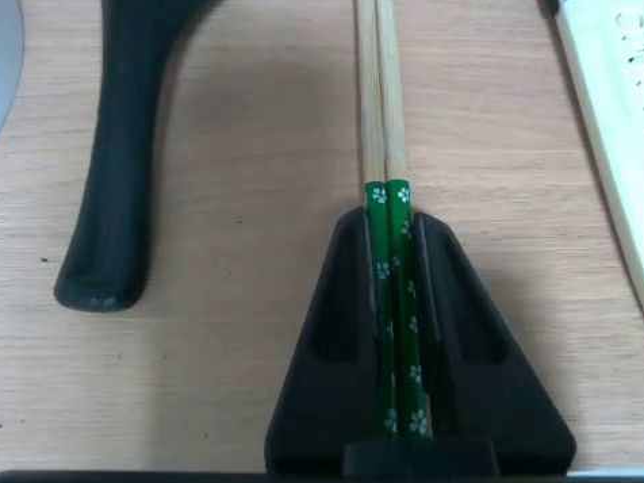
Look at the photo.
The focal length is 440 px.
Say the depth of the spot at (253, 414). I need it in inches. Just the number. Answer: 4.7
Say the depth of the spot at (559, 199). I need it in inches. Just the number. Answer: 5.2
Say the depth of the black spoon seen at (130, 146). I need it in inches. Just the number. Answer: 5.2
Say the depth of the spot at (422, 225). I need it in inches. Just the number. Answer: 4.7
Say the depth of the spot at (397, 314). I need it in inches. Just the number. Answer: 4.6
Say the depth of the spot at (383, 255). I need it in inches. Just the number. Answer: 4.7
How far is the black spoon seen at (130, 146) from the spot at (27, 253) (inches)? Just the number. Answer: 1.7
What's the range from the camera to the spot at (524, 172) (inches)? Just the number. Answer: 5.4
